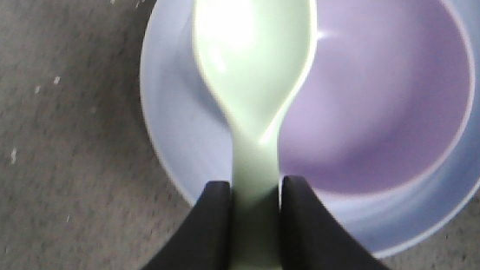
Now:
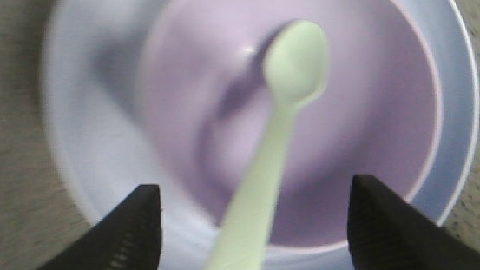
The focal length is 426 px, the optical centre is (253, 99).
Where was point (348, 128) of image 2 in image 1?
[394, 101]
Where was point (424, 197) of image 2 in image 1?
[466, 158]
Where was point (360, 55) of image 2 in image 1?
[402, 37]
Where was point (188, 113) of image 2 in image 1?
hidden
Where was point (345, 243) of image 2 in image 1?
[395, 184]
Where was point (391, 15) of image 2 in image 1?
out of view
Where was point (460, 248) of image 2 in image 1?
on the gripper
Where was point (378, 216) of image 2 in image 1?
on the gripper
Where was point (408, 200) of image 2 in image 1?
[448, 147]
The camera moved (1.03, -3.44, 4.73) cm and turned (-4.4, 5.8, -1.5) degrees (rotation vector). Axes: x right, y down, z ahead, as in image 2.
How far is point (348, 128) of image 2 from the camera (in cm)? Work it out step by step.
Same point in image 1: (394, 101)
Lens distortion: small
Corrected for the turn = (394, 101) rotated by (4.4, -5.8, 1.5) degrees = (348, 72)
Shift in y = 72 - 128 = -56 px
Pixels from centre = 72 - 99 = -27 px
Depth = (focal length × move down - pixels from centre × move ahead) / shift = (426 × (-3.44) - (-27) × 4.73) / (-56) = (-1465.44 - (-127.71)) / (-56) = -1337.73 / (-56) = 23.9 cm
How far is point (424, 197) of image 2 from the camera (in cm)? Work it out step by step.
Same point in image 1: (466, 158)
Lens distortion: small
Corrected for the turn = (466, 158) rotated by (4.4, -5.8, 1.5) degrees = (412, 128)
Shift in y = 128 - 197 = -69 px
Pixels from centre = 128 - 99 = 29 px
Depth = (focal length × move down - pixels from centre × move ahead) / shift = (426 × (-3.44) - 29 × 4.73) / (-69) = (-1465.44 - 137.17) / (-69) = -1602.61 / (-69) = 23.2 cm
